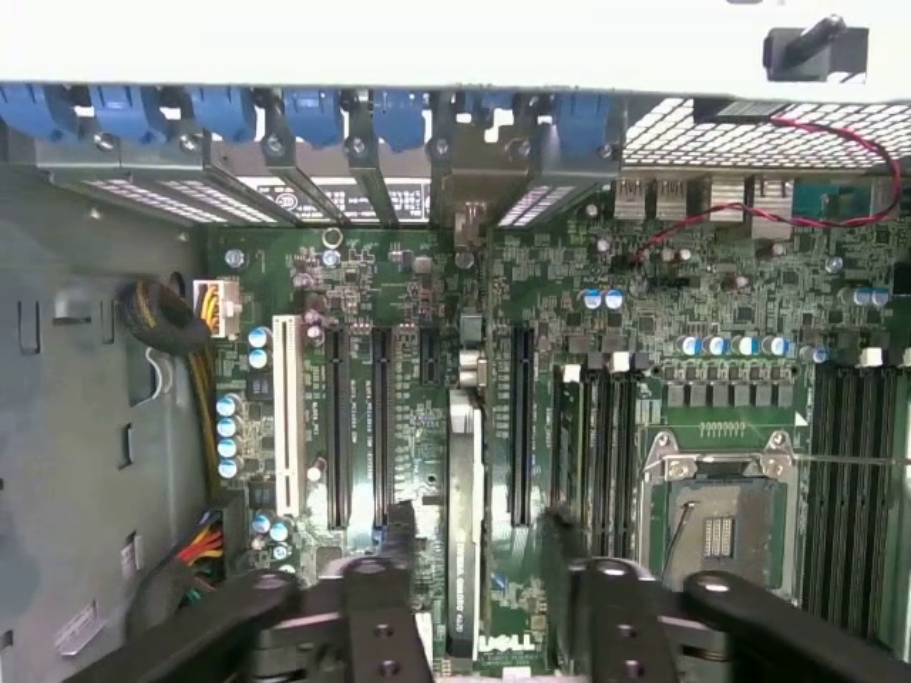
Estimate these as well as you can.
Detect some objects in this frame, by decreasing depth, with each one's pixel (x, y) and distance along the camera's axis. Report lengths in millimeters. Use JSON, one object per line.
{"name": "black expansion slot", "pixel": [853, 413], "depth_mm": 259}
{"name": "black expansion slot", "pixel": [612, 456], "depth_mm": 256}
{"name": "green motherboard", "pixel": [730, 399], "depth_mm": 256}
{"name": "black memory slot", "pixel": [521, 393], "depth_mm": 250}
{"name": "black memory slot", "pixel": [382, 339], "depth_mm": 246}
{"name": "black memory slot", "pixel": [338, 357], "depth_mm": 243}
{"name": "blue silver capacitor", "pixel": [225, 447], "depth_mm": 241}
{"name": "blue silver capacitor", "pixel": [227, 427], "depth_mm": 241}
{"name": "blue silver capacitor", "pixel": [228, 404], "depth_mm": 240}
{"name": "blue silver capacitor", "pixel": [258, 359], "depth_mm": 240}
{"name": "blue silver capacitor", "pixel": [258, 337], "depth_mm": 239}
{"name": "white expansion slot", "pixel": [288, 376], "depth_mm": 237}
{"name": "black cable bundle", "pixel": [153, 312], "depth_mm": 183}
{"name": "blue plastic clip", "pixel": [580, 120], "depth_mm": 126}
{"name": "blue plastic clip", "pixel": [399, 120], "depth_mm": 126}
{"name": "blue plastic clip", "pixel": [315, 117], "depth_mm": 124}
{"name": "blue plastic clip", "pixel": [229, 113], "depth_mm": 123}
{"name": "blue plastic clip", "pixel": [134, 114], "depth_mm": 122}
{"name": "blue plastic clip", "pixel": [36, 111], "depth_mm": 120}

